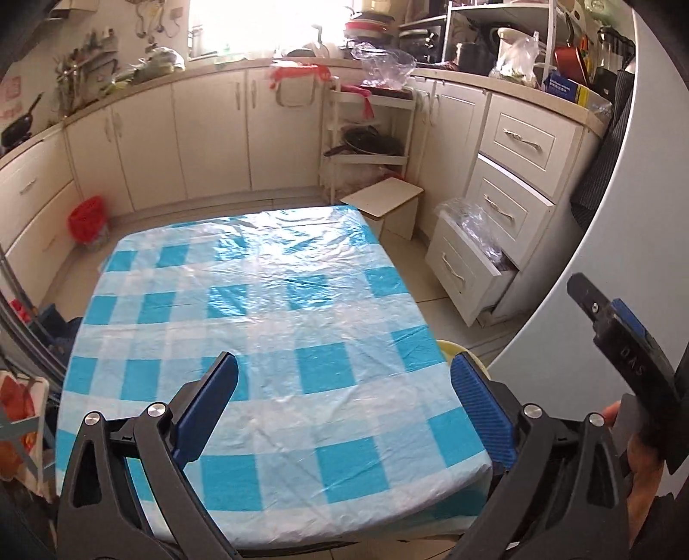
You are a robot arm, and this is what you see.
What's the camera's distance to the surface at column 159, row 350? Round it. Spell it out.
twenty-six centimetres
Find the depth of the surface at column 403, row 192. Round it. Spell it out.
one hundred one centimetres
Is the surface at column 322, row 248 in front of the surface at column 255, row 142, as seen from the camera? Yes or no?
yes
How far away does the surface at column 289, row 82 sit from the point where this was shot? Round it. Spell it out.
eighty-seven centimetres
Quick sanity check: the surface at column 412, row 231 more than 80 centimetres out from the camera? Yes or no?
yes
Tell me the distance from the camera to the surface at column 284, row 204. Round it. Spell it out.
one hundred thirty-five centimetres
